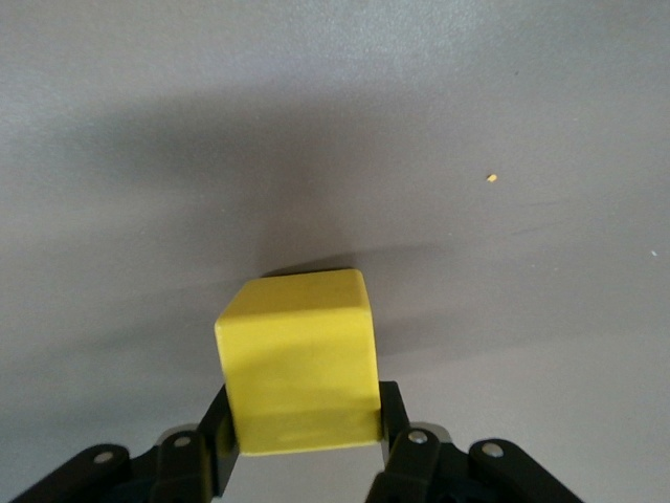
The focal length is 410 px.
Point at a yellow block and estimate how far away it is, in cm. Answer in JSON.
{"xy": [294, 334], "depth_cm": 11.9}
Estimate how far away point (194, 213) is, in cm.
16.1
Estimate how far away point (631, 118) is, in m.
0.150
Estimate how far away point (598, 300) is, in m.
0.180
